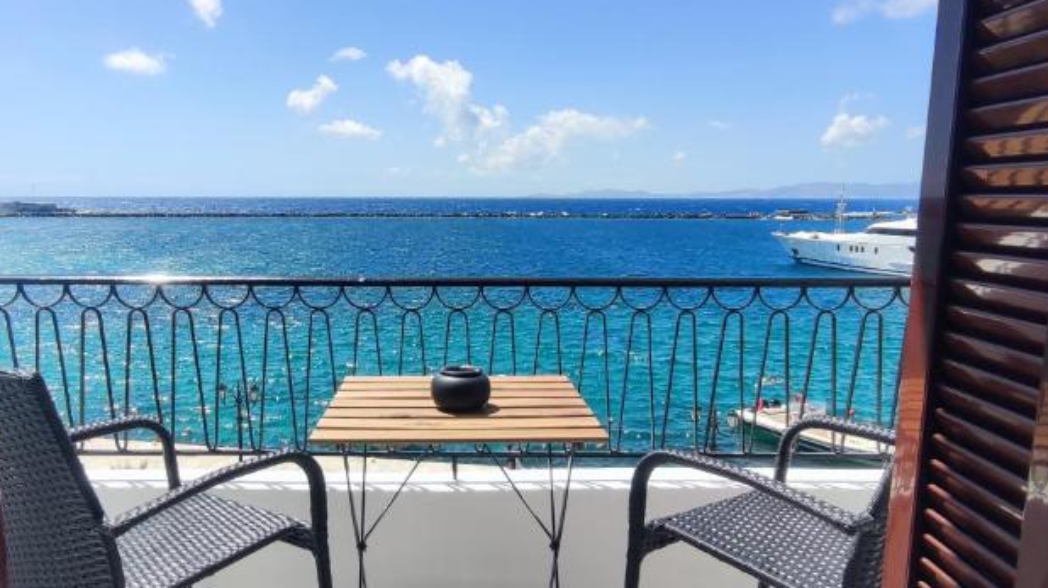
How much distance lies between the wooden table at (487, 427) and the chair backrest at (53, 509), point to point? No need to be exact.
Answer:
0.8 metres
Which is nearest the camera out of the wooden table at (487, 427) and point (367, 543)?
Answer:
the wooden table at (487, 427)
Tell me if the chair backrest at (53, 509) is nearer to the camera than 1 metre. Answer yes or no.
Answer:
no
